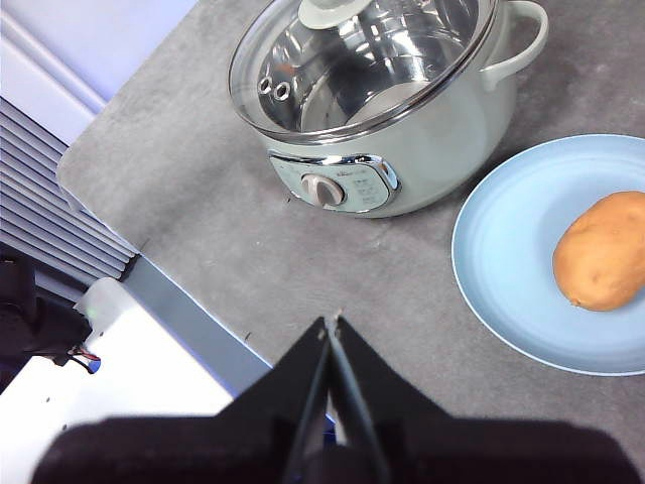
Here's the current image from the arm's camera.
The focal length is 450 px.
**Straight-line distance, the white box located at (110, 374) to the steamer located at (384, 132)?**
Approx. 0.406 meters

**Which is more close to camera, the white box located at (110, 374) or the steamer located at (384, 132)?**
The steamer

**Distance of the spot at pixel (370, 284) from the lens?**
Approx. 0.429 meters

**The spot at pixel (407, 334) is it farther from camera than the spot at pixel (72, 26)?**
No

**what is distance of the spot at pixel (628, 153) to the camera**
Approx. 0.370 meters

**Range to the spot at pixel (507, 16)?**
Approx. 0.347 meters

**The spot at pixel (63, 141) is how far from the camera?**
Approx. 1.357 meters

